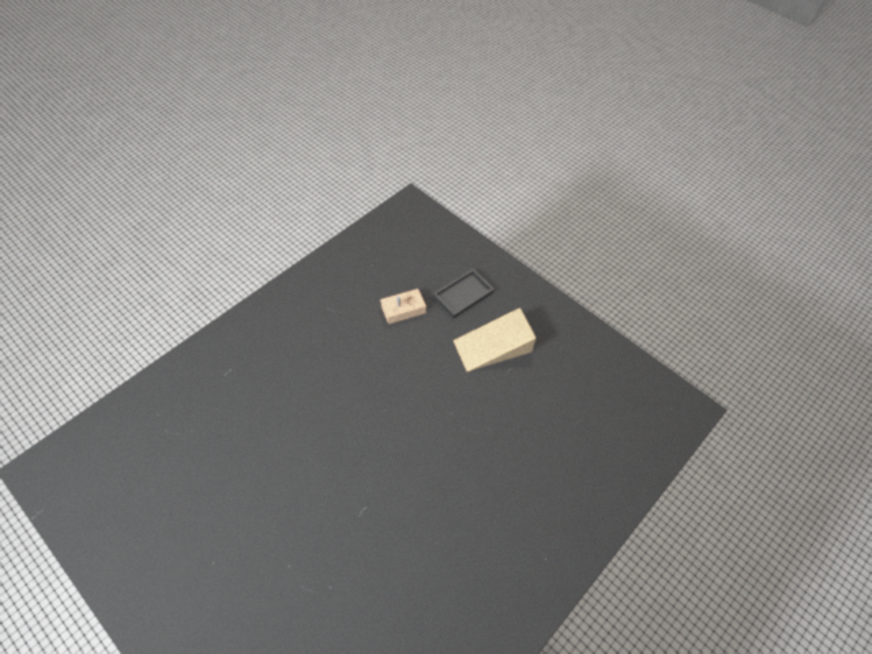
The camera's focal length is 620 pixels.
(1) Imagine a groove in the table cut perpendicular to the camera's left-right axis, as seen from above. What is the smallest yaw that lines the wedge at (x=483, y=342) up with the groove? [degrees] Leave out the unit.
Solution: 68
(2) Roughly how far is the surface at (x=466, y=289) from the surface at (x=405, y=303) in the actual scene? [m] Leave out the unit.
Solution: 0.13
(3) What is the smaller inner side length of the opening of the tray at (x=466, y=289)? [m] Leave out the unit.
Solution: 0.06
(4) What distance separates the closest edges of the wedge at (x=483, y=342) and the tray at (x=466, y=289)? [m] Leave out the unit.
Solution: 0.05
